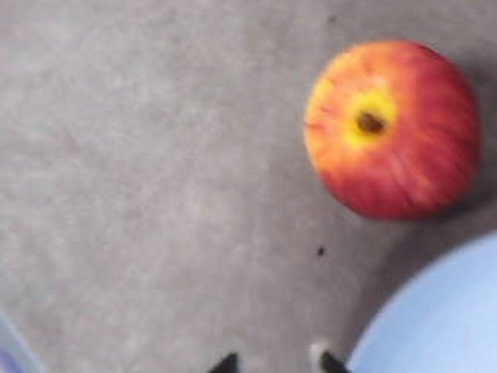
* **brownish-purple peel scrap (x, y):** brownish-purple peel scrap not visible
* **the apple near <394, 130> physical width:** 7.1cm
